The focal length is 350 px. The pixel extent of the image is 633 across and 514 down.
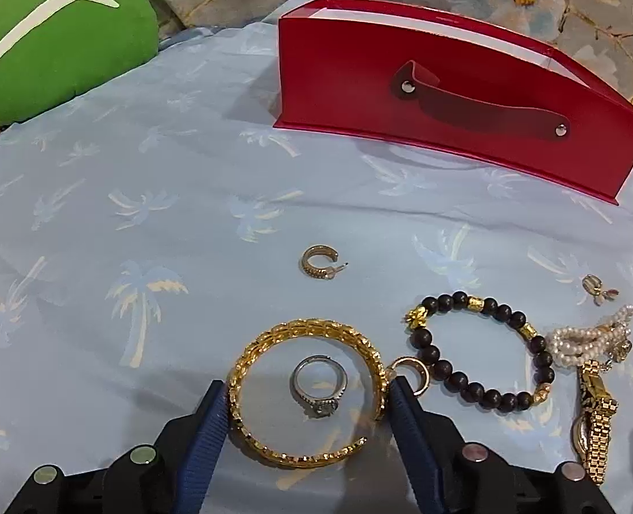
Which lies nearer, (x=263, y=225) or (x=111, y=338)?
(x=111, y=338)

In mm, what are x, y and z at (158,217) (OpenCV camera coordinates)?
(-90, -24, 188)

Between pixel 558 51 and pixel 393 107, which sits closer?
pixel 393 107

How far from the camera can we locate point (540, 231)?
19.9cm

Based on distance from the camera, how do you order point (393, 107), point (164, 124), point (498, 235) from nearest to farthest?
point (498, 235)
point (393, 107)
point (164, 124)

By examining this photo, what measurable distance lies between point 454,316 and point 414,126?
0.156 m

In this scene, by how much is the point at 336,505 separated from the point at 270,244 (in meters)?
0.122

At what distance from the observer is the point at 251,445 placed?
10.5 centimetres

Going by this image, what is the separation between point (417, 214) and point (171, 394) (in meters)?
0.156

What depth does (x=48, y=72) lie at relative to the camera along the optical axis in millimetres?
327

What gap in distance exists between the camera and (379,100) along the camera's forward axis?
234 millimetres

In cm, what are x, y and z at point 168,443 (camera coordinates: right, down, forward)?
(-3.8, 4.7, 7.6)

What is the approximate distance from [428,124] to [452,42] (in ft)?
0.222

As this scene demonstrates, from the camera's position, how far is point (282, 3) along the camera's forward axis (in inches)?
18.63

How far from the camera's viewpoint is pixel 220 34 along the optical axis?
442mm

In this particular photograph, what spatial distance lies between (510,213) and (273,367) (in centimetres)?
17.9

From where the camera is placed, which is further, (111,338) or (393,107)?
(393,107)

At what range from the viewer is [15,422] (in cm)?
9.8

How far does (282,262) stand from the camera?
0.167 meters

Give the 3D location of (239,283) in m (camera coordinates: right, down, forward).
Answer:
(-0.035, 0.012, 0.157)

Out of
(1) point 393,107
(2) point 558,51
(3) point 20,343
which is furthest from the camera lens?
(2) point 558,51

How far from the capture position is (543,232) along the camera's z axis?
0.198 m

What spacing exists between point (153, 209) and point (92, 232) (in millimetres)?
40
